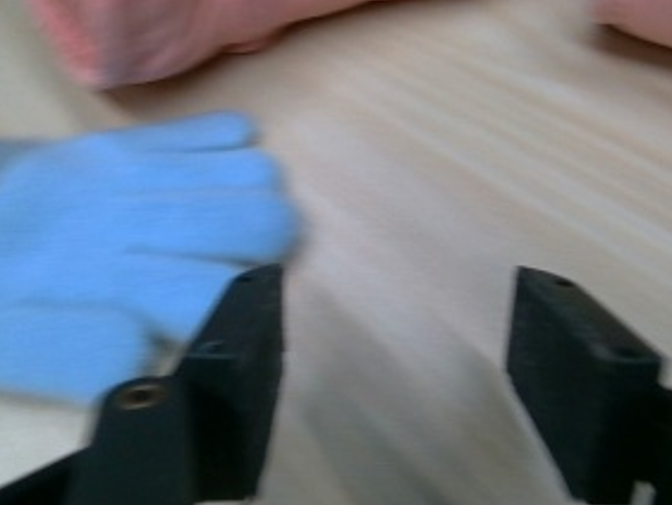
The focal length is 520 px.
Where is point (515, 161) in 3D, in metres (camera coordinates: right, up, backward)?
(0.050, 0.025, -0.145)

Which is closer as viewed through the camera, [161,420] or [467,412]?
[161,420]

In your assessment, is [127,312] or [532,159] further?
[532,159]

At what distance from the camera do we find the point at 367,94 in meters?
0.161

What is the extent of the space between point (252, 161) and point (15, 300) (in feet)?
0.225

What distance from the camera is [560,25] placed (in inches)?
6.71

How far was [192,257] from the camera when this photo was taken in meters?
0.129

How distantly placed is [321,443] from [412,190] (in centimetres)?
7.0

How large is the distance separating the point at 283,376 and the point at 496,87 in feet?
0.353

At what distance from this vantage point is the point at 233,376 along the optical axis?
0.220ft

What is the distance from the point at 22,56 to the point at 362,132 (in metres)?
0.123

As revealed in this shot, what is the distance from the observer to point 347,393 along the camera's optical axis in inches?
4.57

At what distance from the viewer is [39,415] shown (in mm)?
118

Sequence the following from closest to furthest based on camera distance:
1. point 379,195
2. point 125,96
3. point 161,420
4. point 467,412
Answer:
point 161,420 < point 467,412 < point 379,195 < point 125,96

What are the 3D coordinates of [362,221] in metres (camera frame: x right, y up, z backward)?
(0.007, 0.008, -0.139)

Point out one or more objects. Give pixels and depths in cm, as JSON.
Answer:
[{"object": "blue glove", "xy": [68, 252], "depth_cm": 13.1}]

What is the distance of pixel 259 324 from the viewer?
7.6 centimetres

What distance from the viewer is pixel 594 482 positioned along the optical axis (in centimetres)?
6.8
